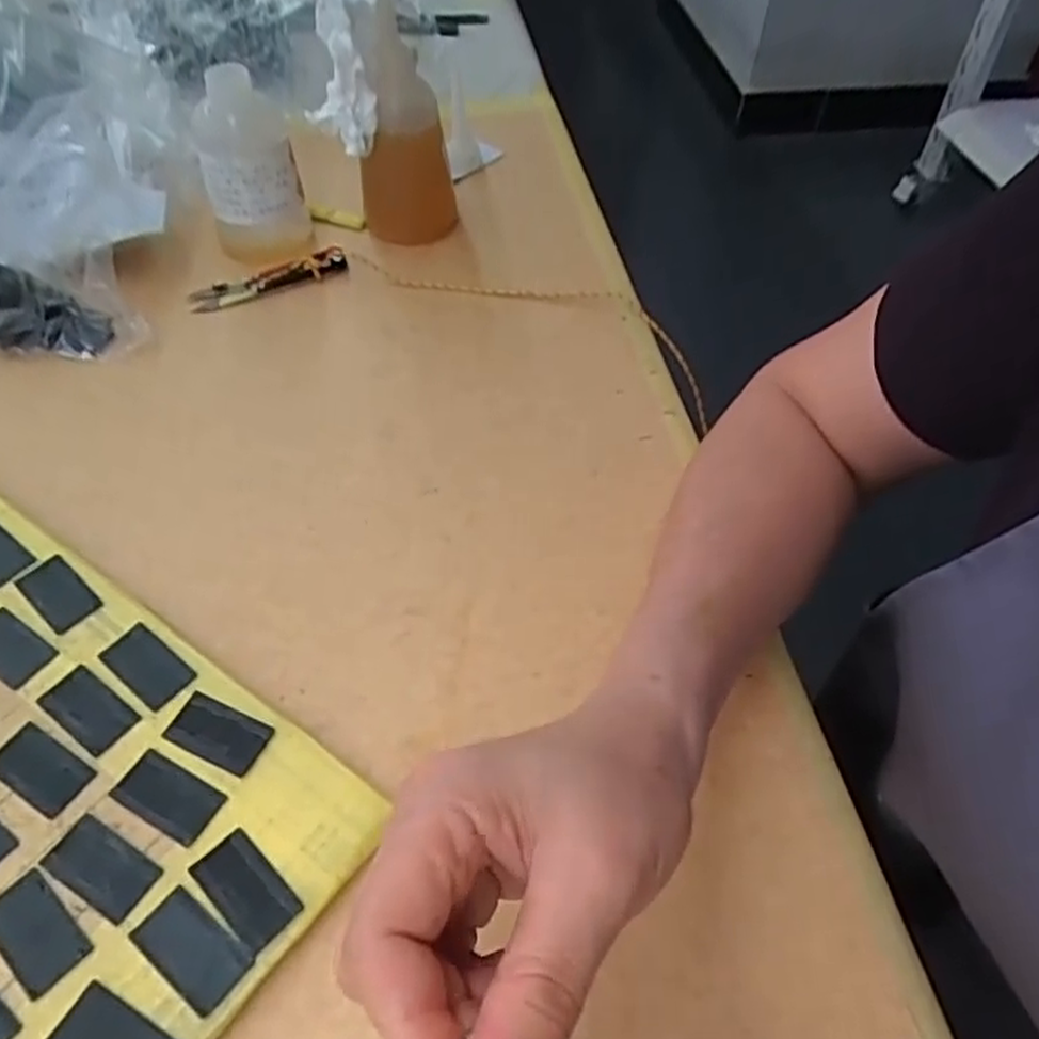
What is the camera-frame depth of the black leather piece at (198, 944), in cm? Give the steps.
Opposite edges: (152, 913), (230, 991)
Physical size across the view ≈ 4.0 cm
Size in the image = √((230 − 152)² + (991 − 913)²) = 110 px
Focal length ≈ 820 px
Depth = focal length × physical size / size in the image = 820 × 4.0 / 110 = 29.8 cm
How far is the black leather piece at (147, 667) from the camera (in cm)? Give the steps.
Opposite edges: (119, 639), (176, 694)
Physical size across the view ≈ 3.5 cm
Size in the image = √((176 − 119)² + (694 − 639)²) = 79 px
Depth = focal length × physical size / size in the image = 820 × 3.5 / 79 = 36.3 cm
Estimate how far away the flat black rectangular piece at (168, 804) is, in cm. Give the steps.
Opposite edges: (129, 771), (207, 824)
Physical size across the view ≈ 3.8 cm
Size in the image = √((207 − 129)² + (824 − 771)²) = 94 px
Depth = focal length × physical size / size in the image = 820 × 3.8 / 94 = 33.1 cm
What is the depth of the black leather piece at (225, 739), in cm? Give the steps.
Opposite edges: (177, 714), (260, 754)
Physical size across the view ≈ 3.9 cm
Size in the image = √((260 − 177)² + (754 − 714)²) = 92 px
Depth = focal length × physical size / size in the image = 820 × 3.9 / 92 = 34.8 cm
